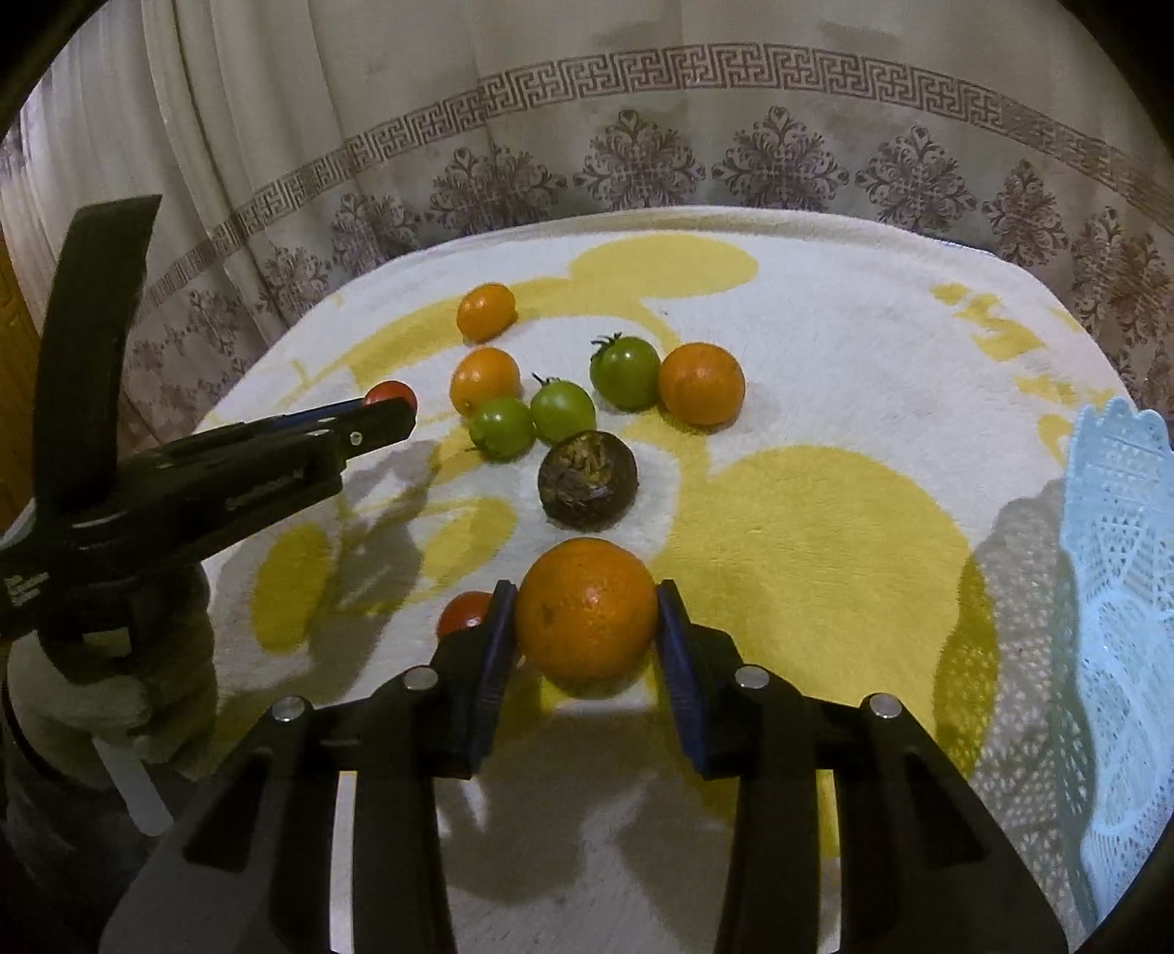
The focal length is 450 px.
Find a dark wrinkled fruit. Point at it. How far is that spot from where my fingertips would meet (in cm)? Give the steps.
Where the fingertips would meet: at (585, 605), depth ≈ 12.9 cm
Dark wrinkled fruit: at (587, 481), depth ≈ 16.8 cm
Ahead = object depth - fingertip depth = 16.8 - 12.9 = 3.9 cm
Right of the fingertips ≈ 0.1 cm
Down from the fingertips ≈ -3.6 cm
Straight-line distance = sqrt(ahead^2 + right^2 + down^2) = sqrt(3.9^2 + 0.1^2 + (-3.6)^2) = 5.3 cm
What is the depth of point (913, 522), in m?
0.140
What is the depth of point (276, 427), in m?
0.159
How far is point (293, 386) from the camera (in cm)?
31.4
